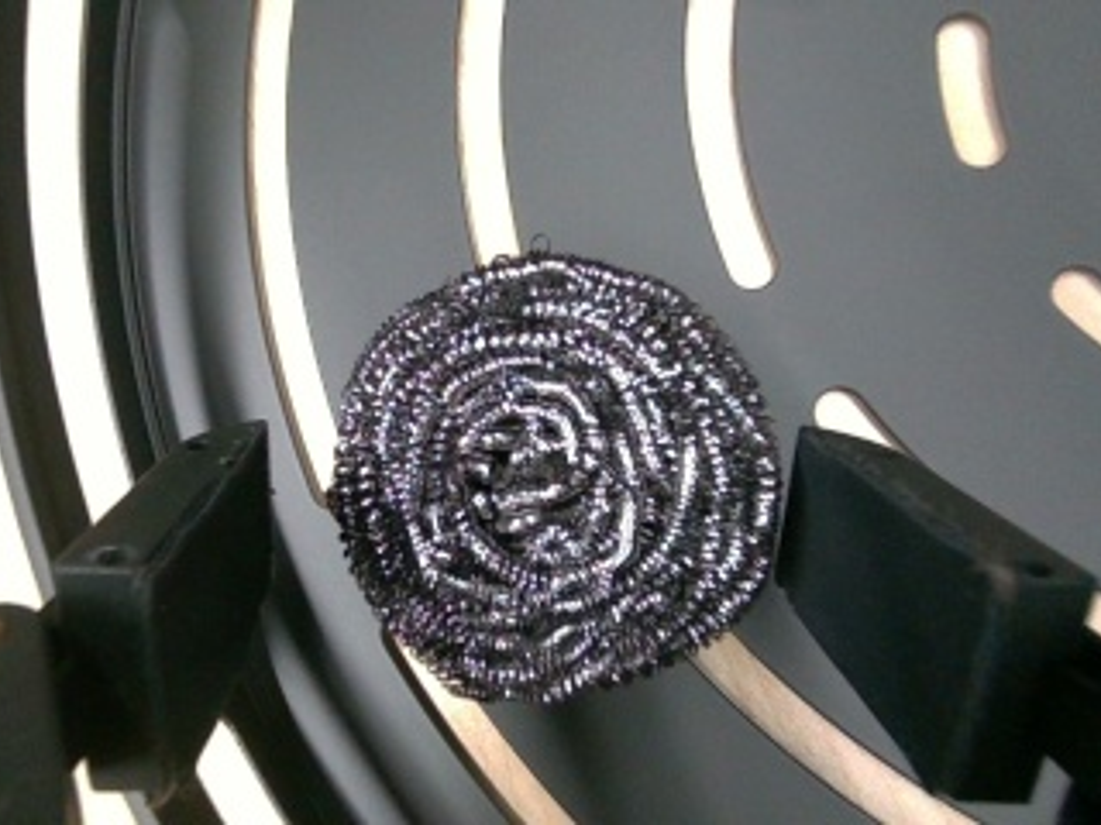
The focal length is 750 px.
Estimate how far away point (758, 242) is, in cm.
12.3
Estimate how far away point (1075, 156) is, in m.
0.116
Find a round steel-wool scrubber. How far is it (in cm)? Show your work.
Pixel: (555, 472)
Opposite edges: (346, 547), (761, 399)
Span in pixels = √((761 - 346)² + (547 - 399)²) = 441 px
Physical span ≈ 5.4 cm
Distance = focal length · physical span / span in pixels = 750 · 5.4 / 441 = 9.2 cm
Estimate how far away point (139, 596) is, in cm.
6.4
